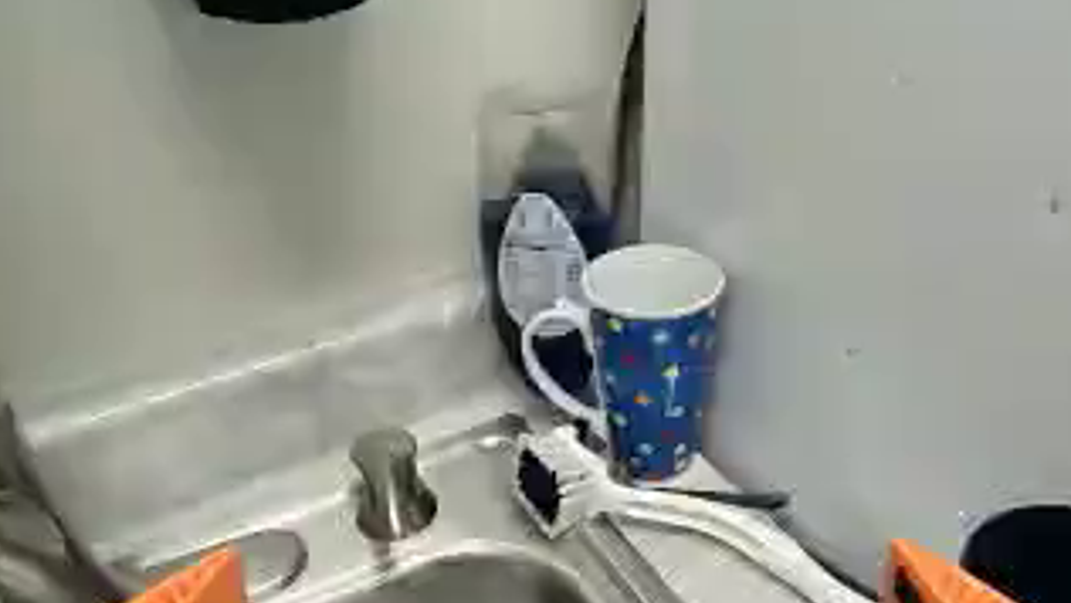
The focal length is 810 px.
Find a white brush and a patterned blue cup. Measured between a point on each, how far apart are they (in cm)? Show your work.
White brush: pixel (713, 516), depth ≈ 50.5 cm
Patterned blue cup: pixel (655, 374), depth ≈ 50.1 cm
Gap in the image plane ≈ 9.6 cm
Depth gap = 50.5 - 50.1 = 0.4 cm
Total distance = √(gap in the image plane² + depth gap²) = √(9.6² + 0.4²) = 9.6 cm
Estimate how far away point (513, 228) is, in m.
0.529
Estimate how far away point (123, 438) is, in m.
0.516
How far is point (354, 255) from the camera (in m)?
0.559
